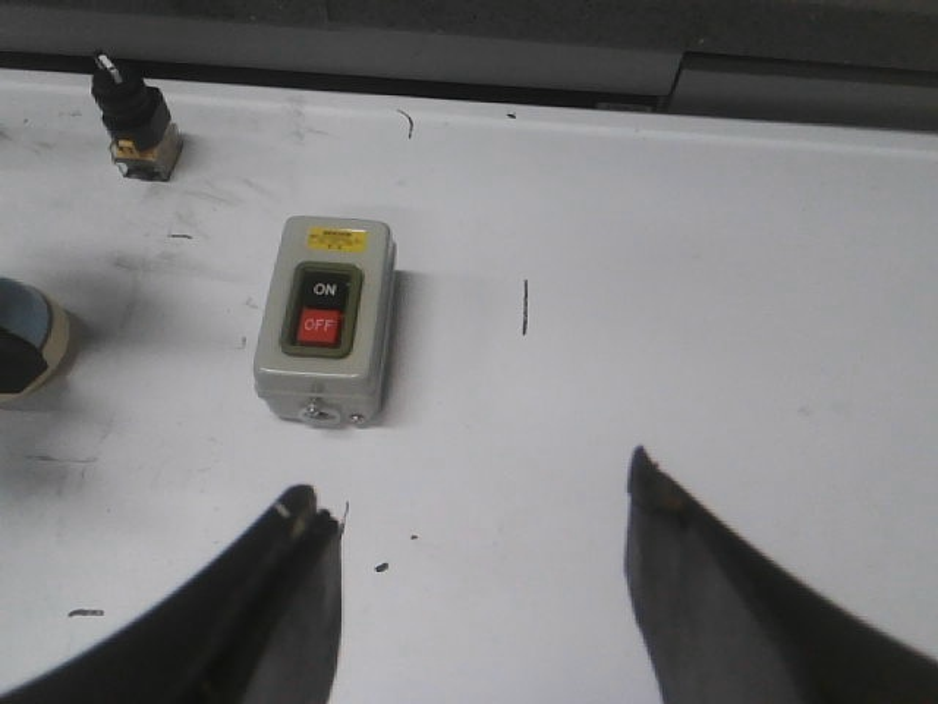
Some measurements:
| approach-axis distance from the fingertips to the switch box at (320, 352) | 0.209 m. |
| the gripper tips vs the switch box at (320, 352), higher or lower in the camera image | Lower. |
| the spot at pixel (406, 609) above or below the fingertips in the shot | Below. |
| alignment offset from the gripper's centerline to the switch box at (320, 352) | Left: 0.071 m, then down: 0.053 m. |
